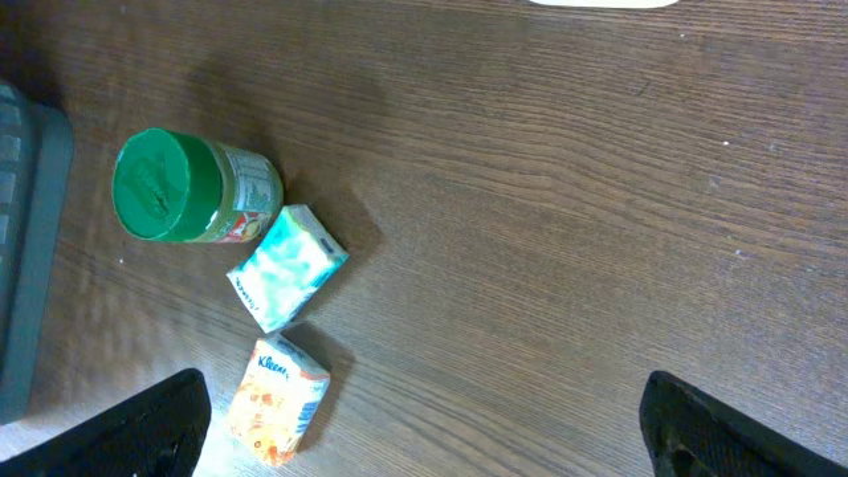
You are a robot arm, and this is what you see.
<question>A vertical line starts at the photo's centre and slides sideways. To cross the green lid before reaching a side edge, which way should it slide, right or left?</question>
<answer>left</answer>
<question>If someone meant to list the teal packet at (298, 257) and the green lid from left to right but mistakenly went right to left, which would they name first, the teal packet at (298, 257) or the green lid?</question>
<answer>the teal packet</answer>
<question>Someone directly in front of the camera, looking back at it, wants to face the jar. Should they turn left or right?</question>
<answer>right</answer>
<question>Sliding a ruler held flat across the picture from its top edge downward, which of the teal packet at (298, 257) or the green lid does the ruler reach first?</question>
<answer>the green lid</answer>
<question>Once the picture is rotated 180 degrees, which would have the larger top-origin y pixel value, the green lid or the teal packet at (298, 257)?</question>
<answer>the green lid</answer>
